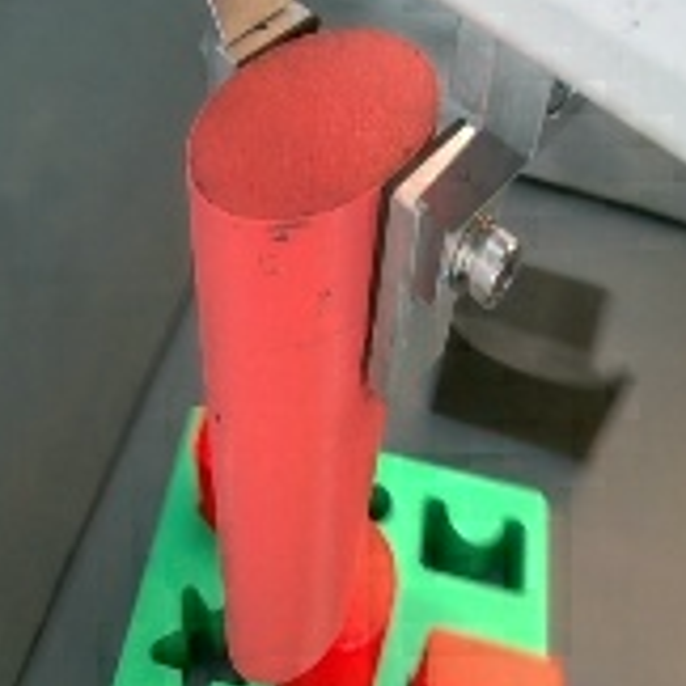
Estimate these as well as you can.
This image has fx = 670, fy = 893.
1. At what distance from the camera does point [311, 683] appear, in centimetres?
28.0
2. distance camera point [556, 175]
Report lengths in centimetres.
64.2
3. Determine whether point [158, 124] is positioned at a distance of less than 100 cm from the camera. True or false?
True
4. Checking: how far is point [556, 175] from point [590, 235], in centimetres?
5.4
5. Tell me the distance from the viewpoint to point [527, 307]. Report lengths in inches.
21.5
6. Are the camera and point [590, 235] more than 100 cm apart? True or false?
False
